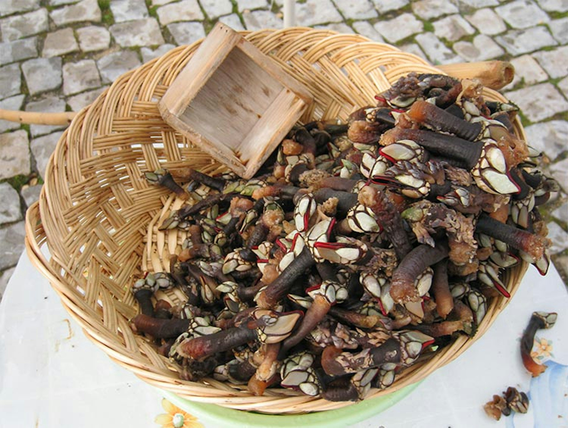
[request] How much more remote from the camera is the stone paving block seen at (526, 40) than the wooden box seen at (233, 102)?
[a] 15.3 cm
[b] 24.5 cm
[c] 9.5 cm
[d] 39.2 cm
[reply] [d] 39.2 cm
[request] Next, the distance between the wooden box seen at (233, 102) and the broken barnacle piece seen at (530, 340).
[a] 39.5 cm
[b] 56.7 cm
[c] 27.5 cm
[d] 19.1 cm
[reply] [a] 39.5 cm
[request] What's the camera depth reading for the broken barnacle piece seen at (530, 340)?
[a] 78.3 cm
[b] 164.1 cm
[c] 343.7 cm
[reply] [a] 78.3 cm
[request] Next: the percebes pile or the wicker basket, which is closer to the camera?
[a] the percebes pile
[b] the wicker basket
[reply] [a] the percebes pile
[request] Which one is more distant from the lens: the spot at (89, 37) or the spot at (481, 68)?
[a] the spot at (481, 68)
[b] the spot at (89, 37)
[reply] [b] the spot at (89, 37)
[request] For the log: distance between the stone paving block seen at (526, 40) and the wicker basket seen at (132, 208)?
[a] 73.4 cm
[b] 41.1 cm
[reply] [a] 73.4 cm
